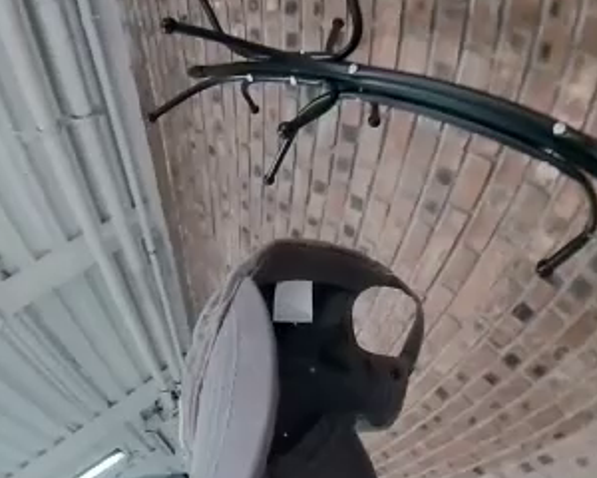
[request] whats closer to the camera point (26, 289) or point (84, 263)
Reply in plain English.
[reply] Point (26, 289).
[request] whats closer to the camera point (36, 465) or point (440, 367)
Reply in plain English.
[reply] Point (440, 367).
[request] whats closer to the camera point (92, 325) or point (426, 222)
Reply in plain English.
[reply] Point (426, 222).
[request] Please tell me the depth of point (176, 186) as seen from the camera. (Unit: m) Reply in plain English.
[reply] I'd estimate 1.45 m.
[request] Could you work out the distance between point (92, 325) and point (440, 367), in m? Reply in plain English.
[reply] approx 2.35 m
